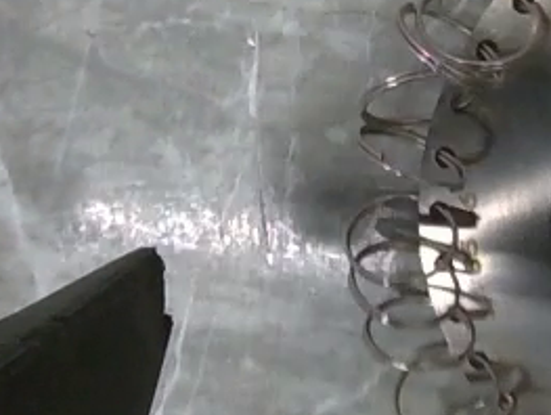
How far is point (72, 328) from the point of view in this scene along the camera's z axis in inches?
4.50

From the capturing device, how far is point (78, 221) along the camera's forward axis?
19.7 cm

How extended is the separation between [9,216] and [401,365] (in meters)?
0.10

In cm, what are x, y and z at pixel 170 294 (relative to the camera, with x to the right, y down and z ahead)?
(-2.3, 2.0, 19.6)

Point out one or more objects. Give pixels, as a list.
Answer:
- keyring (543, 97)

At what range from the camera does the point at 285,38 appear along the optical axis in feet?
0.55

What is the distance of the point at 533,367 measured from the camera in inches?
6.79

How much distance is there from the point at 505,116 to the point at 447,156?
0.01m

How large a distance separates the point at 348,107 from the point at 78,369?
7.7cm

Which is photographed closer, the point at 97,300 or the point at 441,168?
the point at 97,300

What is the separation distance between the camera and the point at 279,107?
0.563 feet

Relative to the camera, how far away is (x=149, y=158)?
18.6 cm

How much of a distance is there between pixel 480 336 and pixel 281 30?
0.252ft

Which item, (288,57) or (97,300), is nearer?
(97,300)

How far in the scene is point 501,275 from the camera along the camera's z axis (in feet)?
0.55

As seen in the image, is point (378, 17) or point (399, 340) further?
point (399, 340)

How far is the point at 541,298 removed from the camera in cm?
16.7

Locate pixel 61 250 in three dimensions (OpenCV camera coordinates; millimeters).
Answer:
(-48, 10, 201)
